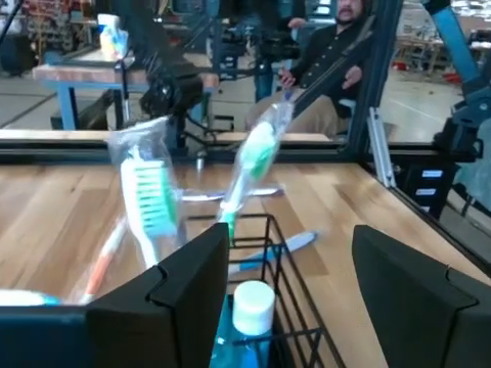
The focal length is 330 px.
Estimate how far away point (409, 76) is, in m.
5.359
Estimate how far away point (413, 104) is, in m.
4.510
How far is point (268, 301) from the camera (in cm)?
17.8
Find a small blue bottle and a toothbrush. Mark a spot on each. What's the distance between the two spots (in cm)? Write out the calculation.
Small blue bottle: pixel (253, 312), depth ≈ 17.4 cm
Toothbrush: pixel (303, 239), depth ≈ 39.8 cm
Offset in the image plane ≈ 5.5 cm
Depth offset = 39.8 − 17.4 = 22.4 cm
Distance = √(offset in the image plane² + depth offset²) = √(5.5² + 22.4²) = 23.1 cm
